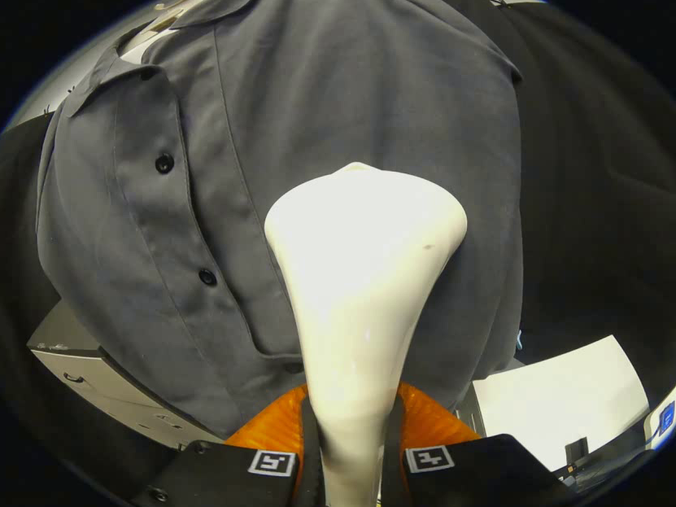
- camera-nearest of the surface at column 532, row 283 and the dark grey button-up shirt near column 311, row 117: the dark grey button-up shirt near column 311, row 117
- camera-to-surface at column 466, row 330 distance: 18 centimetres
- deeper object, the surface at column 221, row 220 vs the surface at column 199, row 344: the surface at column 199, row 344
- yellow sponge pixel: yellow sponge not visible
